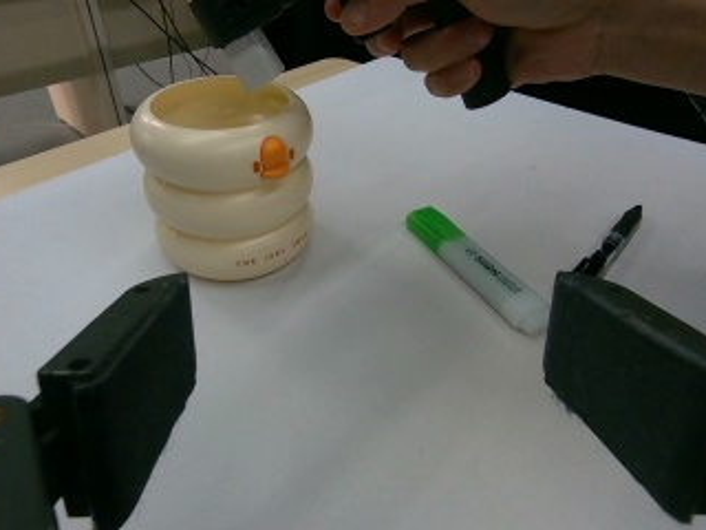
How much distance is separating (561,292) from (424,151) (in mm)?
374

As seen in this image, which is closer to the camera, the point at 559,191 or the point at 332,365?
the point at 332,365

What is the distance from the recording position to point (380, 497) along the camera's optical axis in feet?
0.663

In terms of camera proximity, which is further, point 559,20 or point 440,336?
point 440,336

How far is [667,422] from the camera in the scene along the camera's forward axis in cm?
7.2

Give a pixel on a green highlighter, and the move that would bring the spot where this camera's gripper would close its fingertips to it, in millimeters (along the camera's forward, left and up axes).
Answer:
(477,268), offset (188, -72, 6)

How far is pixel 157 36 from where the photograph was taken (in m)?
1.693

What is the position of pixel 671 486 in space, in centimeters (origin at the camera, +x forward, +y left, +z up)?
(7.2, -4.7, -3.3)

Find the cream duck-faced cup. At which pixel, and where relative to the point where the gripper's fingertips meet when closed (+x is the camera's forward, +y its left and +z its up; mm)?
(226, 175), offset (131, 71, 54)

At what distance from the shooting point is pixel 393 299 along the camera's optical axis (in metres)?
0.296

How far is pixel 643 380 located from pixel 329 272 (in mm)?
243

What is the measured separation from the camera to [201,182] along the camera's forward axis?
0.810 ft

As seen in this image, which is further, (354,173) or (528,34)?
(354,173)

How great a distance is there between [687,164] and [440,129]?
0.225 metres

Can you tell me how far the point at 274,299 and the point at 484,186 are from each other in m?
0.213

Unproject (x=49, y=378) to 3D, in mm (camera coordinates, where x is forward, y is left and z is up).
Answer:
(63, 41, -15)

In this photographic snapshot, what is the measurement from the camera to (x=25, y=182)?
1.361ft

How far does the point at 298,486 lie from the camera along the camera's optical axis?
203 millimetres

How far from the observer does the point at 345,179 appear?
1.320ft
